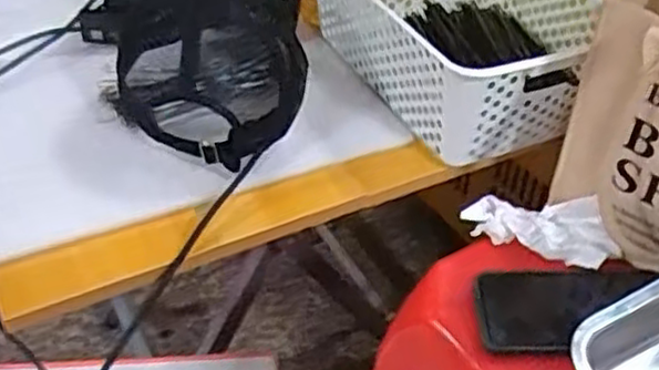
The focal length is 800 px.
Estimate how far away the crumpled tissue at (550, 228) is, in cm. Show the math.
Edges: (471, 233), (609, 235)
True size ≈ 12.1 cm
Apparent size = √((609 - 471)² + (235 - 233)²) = 138 px
Distance = focal length × true size / apparent size = 800 × 12.1 / 138 = 70.1 cm
